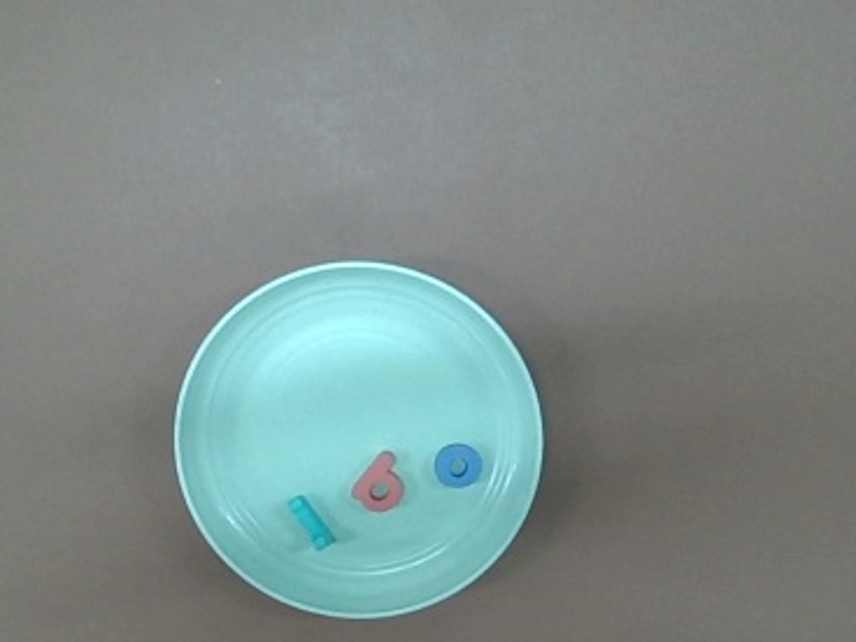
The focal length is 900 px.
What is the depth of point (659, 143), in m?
0.468
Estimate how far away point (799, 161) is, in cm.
46.8
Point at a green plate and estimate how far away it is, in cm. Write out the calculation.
Location: (350, 364)
Edge pixels: (175, 440), (543, 440)
Span in the image = 543 - 175 = 368 px
Real span ~ 19.9 cm
Distance = focal length * real span / span in the image = 900 * 19.9 / 368 = 48.7 cm
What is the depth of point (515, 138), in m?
0.470
